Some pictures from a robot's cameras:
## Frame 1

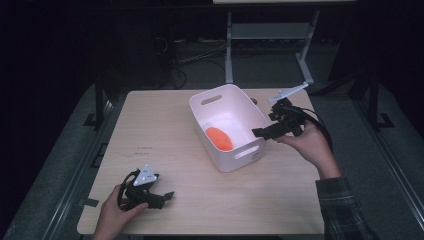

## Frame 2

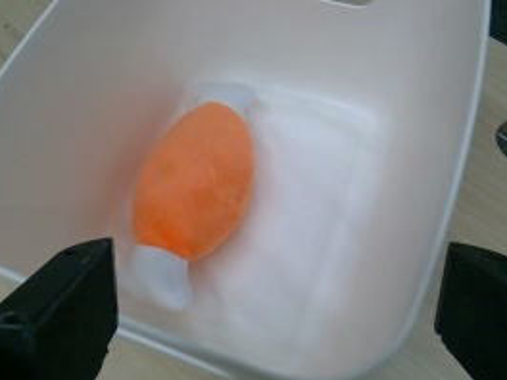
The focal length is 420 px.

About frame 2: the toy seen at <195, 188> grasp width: 73 mm.
